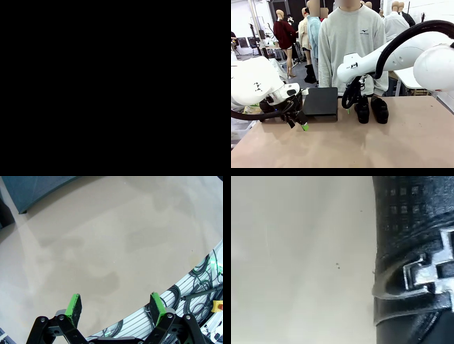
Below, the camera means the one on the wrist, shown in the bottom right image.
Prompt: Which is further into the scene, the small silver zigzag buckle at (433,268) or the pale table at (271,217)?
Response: The more distant is the pale table.

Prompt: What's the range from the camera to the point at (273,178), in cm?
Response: It's roughly 13.8 cm from the lens.

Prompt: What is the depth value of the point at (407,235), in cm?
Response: That's 8.6 cm.

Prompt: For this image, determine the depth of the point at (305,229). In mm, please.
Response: Around 151 mm.

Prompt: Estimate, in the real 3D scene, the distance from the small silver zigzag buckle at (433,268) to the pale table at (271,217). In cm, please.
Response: I get 9.7 cm.

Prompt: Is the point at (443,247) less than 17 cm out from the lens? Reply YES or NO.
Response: YES

